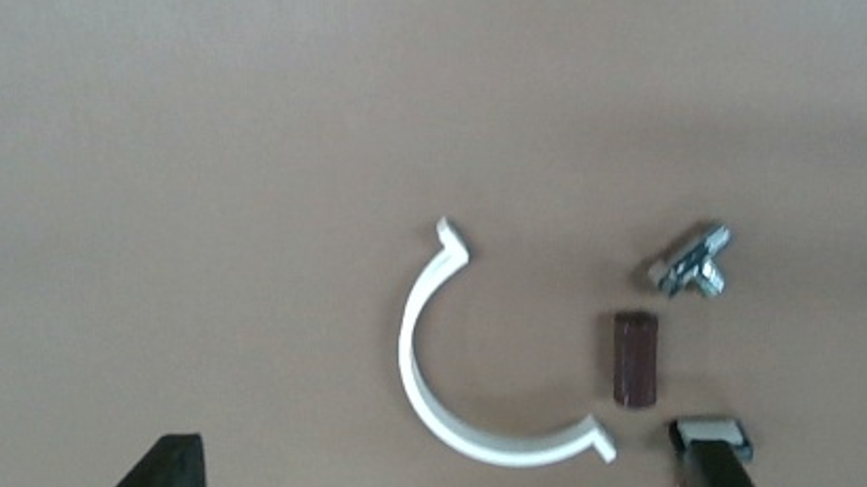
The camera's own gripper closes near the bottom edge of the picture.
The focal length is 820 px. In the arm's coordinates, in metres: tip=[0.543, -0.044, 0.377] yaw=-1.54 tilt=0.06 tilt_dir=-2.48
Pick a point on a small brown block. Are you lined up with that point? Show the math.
Small brown block: at (636, 361)
Going straight down, the gripper lands at: (460, 190)
Error right in the image ≈ 0.115 m
Error up in the image ≈ -0.116 m
Image right, in the arm's axes = (cos(yaw), sin(yaw)) = (cos(-1.54), sin(-1.54)) = (0.031, -1.000)
Image up, in the arm's axes = (-sin(yaw), cos(yaw)) = (1.000, 0.031)
Move = error right * image right + error up * image up = 0.115 * (0.031, -1.000) + (-0.116) * (1.000, 0.031) = (-0.112, -0.119) m
Target = tip + move = (0.543, -0.044) + (-0.112, -0.119) = (0.431, -0.163) m
Distance to move = sqrt((-0.112)^2 + (-0.119)^2) = 0.163 m
Lined up (within 0.02 m)? 0.163 >= 0.02, so no
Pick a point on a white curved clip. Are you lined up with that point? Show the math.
White curved clip: at (416, 359)
Going straight down, the gripper lands at: (460, 190)
Error right in the image ≈ -0.033 m
Error up in the image ≈ -0.118 m
Image right, in the arm's axes = (cos(yaw), sin(yaw)) = (cos(-1.54), sin(-1.54)) = (0.031, -1.000)
Image up, in the arm's axes = (-sin(yaw), cos(yaw)) = (1.000, 0.031)
Move = error right * image right + error up * image up = -0.033 * (0.031, -1.000) + (-0.118) * (1.000, 0.031) = (-0.119, 0.029) m
Target = tip + move = (0.543, -0.044) + (-0.119, 0.029) = (0.424, -0.015) m
Distance to move = sqrt((-0.119)^2 + 0.029^2) = 0.122 m
Lined up (within 0.02 m)? 0.122 >= 0.02, so no
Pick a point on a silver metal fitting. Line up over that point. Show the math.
Silver metal fitting: at (695, 260)
Going straight down, the gripper lands at: (460, 190)
Error right in the image ≈ 0.156 m
Error up in the image ≈ -0.048 m
Image right, in the arm's axes = (cos(yaw), sin(yaw)) = (cos(-1.54), sin(-1.54)) = (0.031, -1.000)
Image up, in the arm's axes = (-sin(yaw), cos(yaw)) = (1.000, 0.031)
Move = error right * image right + error up * image up = 0.156 * (0.031, -1.000) + (-0.048) * (1.000, 0.031) = (-0.043, -0.157) m
Target = tip + move = (0.543, -0.044) + (-0.043, -0.157) = (0.500, -0.201) m
Distance to move = sqrt((-0.043)^2 + (-0.157)^2) = 0.163 m
Already lined up (within 0.02 m)? 0.163 >= 0.02, so no
